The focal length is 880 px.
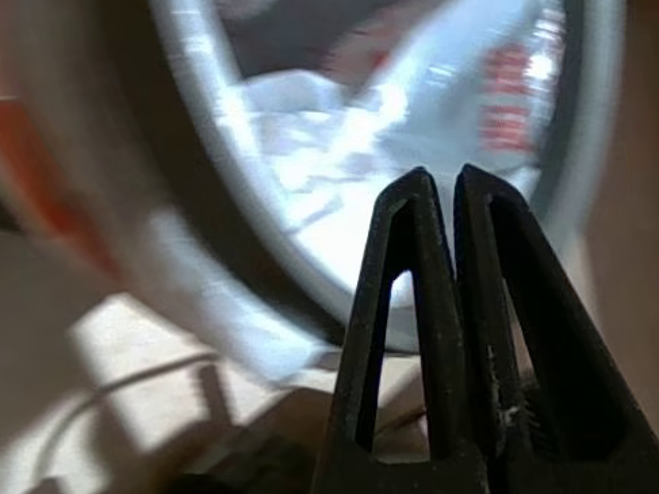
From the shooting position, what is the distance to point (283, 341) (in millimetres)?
233

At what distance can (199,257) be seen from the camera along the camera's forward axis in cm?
21.7

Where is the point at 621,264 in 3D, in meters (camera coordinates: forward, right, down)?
(0.988, 0.328, 0.019)

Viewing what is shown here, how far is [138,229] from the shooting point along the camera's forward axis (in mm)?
214

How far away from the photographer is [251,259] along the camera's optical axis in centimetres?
21.5

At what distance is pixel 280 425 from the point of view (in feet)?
2.073

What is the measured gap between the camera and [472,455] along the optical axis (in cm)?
8.1

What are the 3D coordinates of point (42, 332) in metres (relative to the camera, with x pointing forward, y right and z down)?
(0.486, -0.157, 0.046)

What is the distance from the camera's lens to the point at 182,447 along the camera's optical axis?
569mm

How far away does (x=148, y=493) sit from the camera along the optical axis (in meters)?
0.550

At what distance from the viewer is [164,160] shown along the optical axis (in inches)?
8.00

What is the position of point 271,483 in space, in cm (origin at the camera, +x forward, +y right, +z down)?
(52.2, -3.5, 13.9)

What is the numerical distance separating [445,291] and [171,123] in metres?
0.111
